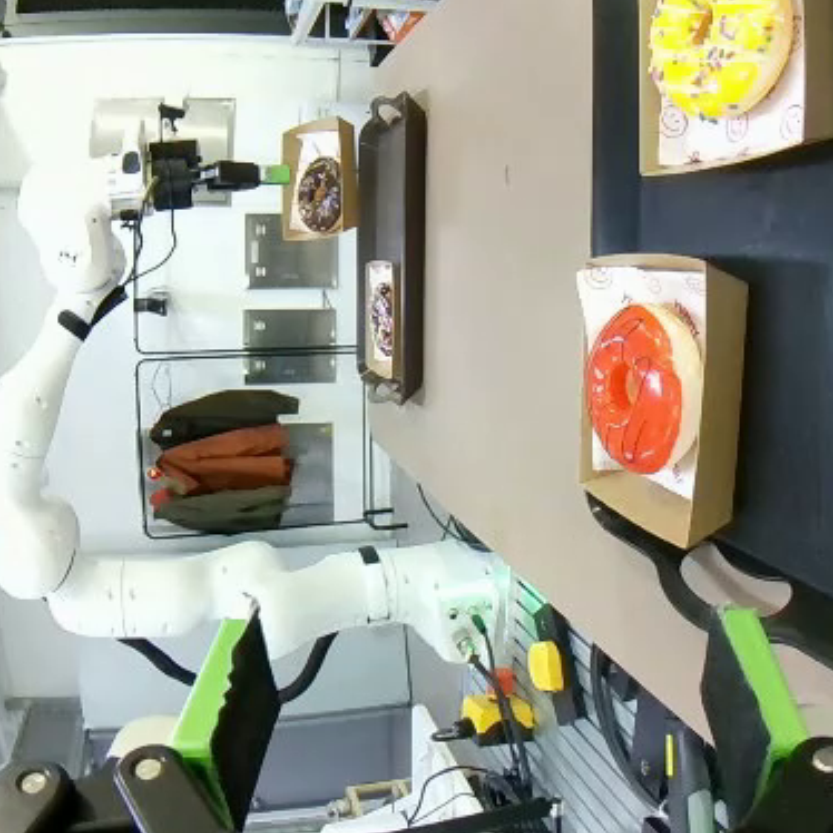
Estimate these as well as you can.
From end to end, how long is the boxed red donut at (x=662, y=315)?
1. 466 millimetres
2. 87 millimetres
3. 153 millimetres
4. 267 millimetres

3

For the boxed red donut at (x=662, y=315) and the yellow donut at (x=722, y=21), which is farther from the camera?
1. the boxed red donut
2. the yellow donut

1

